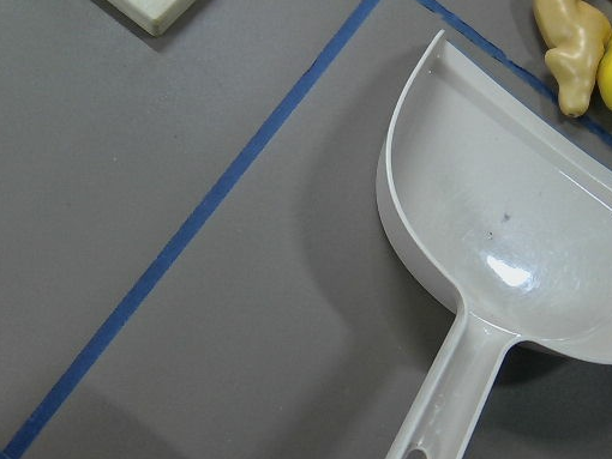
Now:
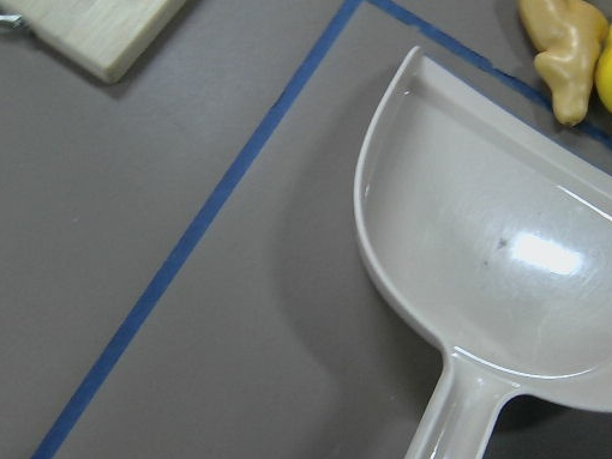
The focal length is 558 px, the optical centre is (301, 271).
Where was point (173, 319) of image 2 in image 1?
[202, 260]
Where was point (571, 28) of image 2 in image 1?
[580, 28]
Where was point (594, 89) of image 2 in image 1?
[596, 86]
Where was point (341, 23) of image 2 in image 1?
[373, 3]
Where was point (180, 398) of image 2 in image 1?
[205, 333]
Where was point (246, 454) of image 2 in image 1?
[263, 389]
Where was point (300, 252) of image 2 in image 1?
[323, 208]
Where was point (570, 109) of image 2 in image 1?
[574, 102]
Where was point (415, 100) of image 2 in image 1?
[436, 80]
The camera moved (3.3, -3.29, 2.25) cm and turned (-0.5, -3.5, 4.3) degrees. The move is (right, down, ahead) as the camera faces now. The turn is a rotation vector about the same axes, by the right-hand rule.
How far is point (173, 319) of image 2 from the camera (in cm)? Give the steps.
Same point in image 1: (202, 260)
Lens distortion: small
With the camera's turn undone = (202, 260) rotated by (0.5, 3.5, -4.3) degrees = (236, 261)
Parallax in x = 236 - 173 = 63 px
Pixels from centre = 236 - 301 = -65 px
Depth = (focal length * move right - pixels from centre * move ahead) / parallax = (558 * 3.3 - (-65) * 2.25) / 63 = (1841.4 - (-146.25)) / 63 = 1987.65 / 63 = 31.6 cm
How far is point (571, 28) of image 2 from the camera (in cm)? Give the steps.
Same point in image 1: (580, 28)
Lens distortion: small
With the camera's turn undone = (580, 28) rotated by (0.5, 3.5, -4.3) degrees = (605, -8)
Parallax in y = -8 - 28 = -36 px
Pixels from centre = -8 - 271 = -279 px
Depth = (focal length * move down - pixels from centre * move ahead) / parallax = (558 * (-3.29) - (-279) * 2.25) / (-36) = (-1835.82 - (-627.75)) / (-36) = -1208.07 / (-36) = 33.6 cm
